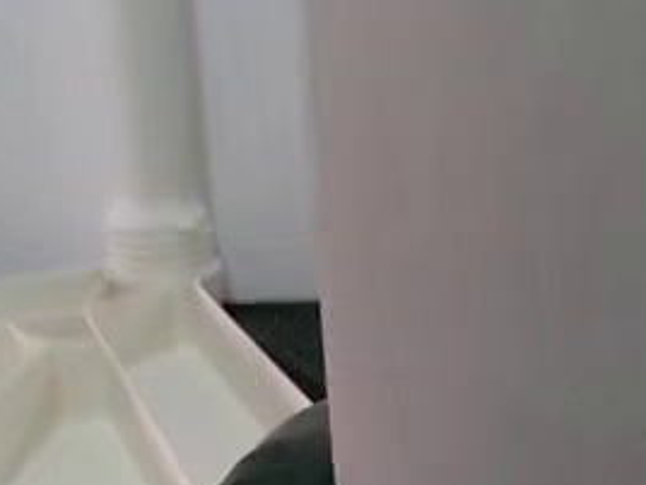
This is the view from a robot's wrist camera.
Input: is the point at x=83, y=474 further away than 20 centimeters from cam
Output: yes
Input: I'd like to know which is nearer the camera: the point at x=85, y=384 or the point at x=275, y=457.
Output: the point at x=275, y=457
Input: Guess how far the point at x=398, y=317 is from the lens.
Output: 5.7 centimeters
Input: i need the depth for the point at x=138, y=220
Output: 39.6 centimeters
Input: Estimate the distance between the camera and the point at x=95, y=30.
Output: 39.3 centimeters
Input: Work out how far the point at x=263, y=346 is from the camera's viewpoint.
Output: 40.6 centimeters
